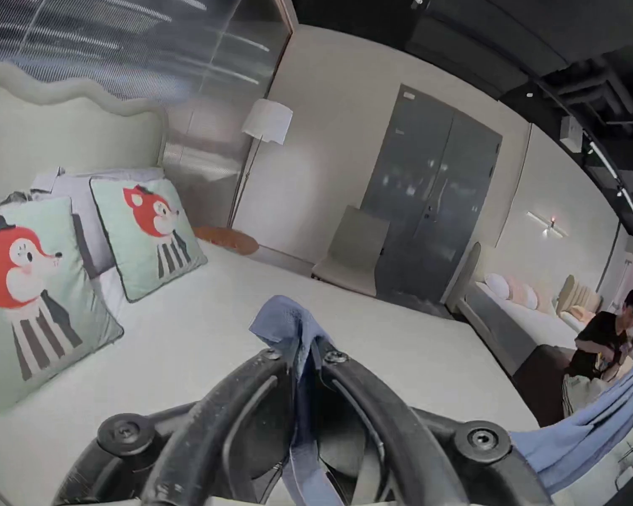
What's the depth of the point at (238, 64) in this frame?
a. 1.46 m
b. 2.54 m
a
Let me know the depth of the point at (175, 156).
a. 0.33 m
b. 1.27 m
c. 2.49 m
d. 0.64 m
b
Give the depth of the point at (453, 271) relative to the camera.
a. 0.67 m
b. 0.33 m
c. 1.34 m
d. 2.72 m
d
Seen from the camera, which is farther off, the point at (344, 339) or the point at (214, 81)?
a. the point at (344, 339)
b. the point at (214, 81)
b
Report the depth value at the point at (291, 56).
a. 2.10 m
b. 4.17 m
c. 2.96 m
a
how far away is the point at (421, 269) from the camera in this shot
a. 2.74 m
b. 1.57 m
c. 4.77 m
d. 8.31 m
a
